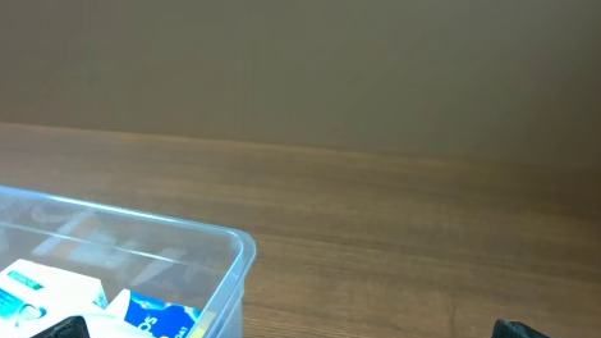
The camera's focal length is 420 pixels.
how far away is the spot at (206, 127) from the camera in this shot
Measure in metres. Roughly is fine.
Estimated at 0.65 m.
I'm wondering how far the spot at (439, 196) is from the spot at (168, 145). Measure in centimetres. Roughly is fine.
Approximately 40 cm.
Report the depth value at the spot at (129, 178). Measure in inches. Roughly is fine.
The depth is 21 in.
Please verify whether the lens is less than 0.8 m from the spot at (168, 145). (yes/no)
Yes.
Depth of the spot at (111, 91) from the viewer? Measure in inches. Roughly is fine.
25 in.
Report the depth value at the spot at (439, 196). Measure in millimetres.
Its depth is about 509 mm.
